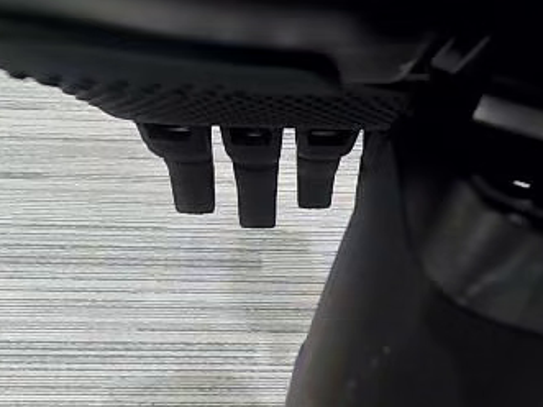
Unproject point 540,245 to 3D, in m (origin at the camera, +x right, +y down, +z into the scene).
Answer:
(0.034, 0.005, 0.061)

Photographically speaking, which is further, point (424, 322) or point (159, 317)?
point (159, 317)

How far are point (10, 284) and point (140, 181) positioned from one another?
7.74 inches

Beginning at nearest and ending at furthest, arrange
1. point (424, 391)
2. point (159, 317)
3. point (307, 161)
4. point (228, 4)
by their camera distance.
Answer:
point (228, 4), point (424, 391), point (307, 161), point (159, 317)

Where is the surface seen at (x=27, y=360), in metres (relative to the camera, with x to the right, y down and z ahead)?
(-0.277, 0.179, 0.591)

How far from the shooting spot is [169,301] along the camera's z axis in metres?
0.621

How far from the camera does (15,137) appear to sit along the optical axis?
0.709 m

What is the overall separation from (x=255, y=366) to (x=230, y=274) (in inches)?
4.60

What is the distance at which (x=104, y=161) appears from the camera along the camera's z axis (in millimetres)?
697

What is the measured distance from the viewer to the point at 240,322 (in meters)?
0.612

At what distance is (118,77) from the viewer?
0.070 m

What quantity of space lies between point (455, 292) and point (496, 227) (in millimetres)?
12

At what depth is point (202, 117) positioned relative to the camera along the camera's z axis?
8.7cm

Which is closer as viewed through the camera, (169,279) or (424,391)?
(424,391)

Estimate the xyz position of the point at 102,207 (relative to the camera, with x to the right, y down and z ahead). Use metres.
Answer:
(-0.218, 0.006, 0.671)

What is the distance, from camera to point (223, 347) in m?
0.599

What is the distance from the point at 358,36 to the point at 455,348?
47 millimetres

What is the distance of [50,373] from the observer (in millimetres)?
586

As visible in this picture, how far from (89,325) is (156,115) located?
1.896 feet

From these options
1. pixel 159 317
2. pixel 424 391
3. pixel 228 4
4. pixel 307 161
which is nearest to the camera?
pixel 228 4

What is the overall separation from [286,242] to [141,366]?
0.228 m

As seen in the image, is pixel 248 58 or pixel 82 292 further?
pixel 82 292

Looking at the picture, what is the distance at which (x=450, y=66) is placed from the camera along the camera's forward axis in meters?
0.062
